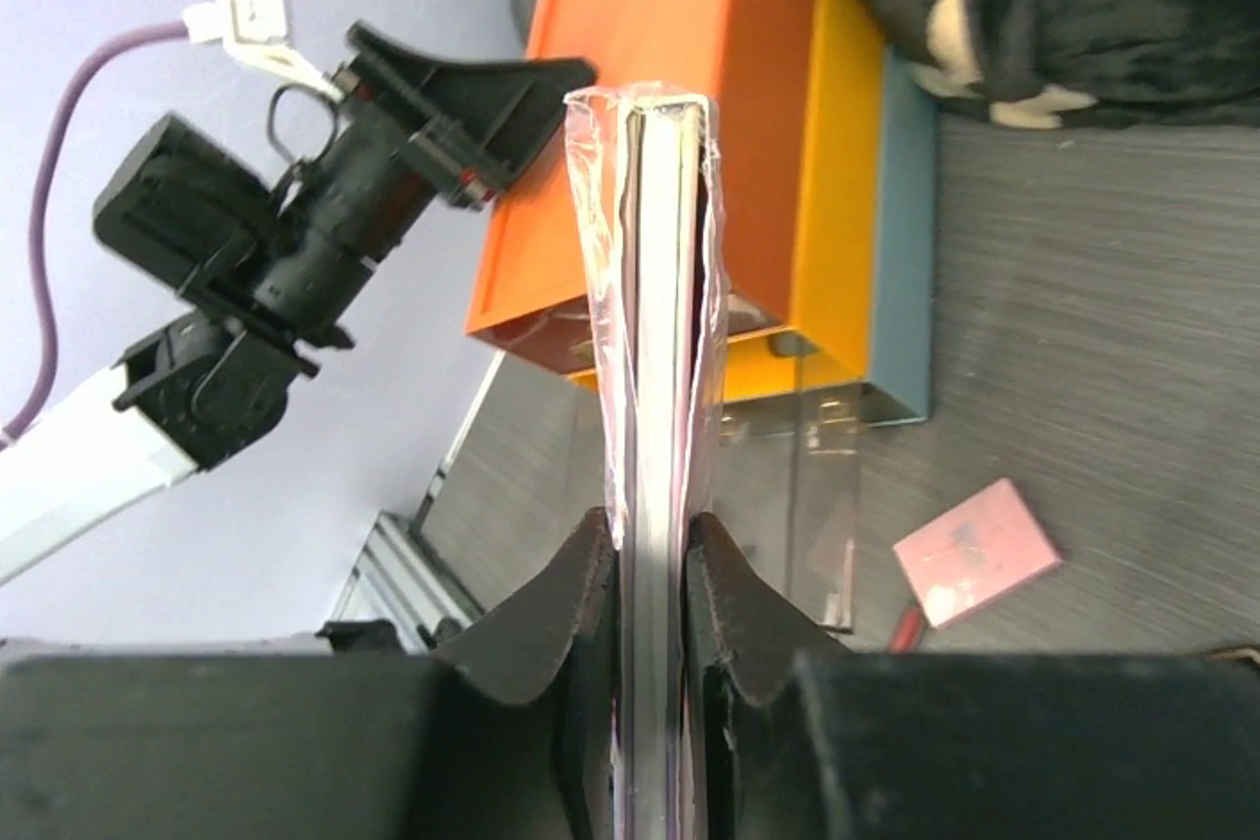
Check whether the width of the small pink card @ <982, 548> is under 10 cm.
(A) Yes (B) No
A
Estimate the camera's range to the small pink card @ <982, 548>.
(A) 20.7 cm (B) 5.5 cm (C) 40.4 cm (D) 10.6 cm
C
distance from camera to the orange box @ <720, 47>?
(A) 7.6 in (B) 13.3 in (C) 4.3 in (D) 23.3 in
B
